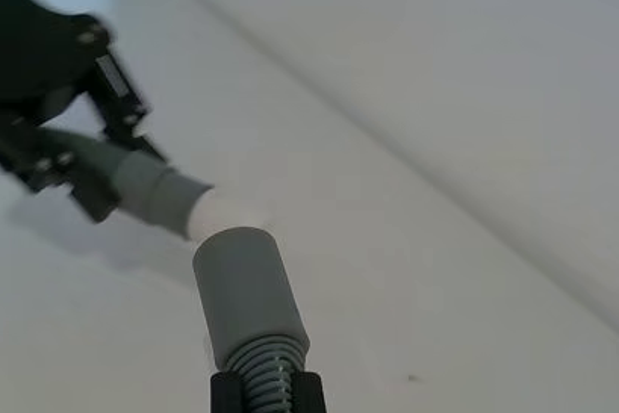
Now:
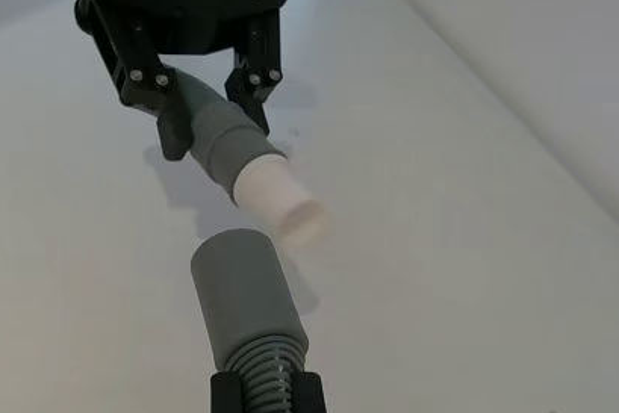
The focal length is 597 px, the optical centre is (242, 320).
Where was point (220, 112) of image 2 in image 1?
moved
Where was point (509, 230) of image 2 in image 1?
[321, 208]
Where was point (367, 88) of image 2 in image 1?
[158, 88]
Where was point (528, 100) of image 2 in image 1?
[316, 81]
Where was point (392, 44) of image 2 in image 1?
[177, 42]
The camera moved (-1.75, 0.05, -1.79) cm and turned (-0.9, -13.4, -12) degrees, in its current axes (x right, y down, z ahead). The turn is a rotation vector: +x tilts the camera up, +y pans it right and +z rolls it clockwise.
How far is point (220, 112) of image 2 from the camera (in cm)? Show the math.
Same point in image 1: it moved, so can't triangulate
Depth by eye ≈ 23.3 cm
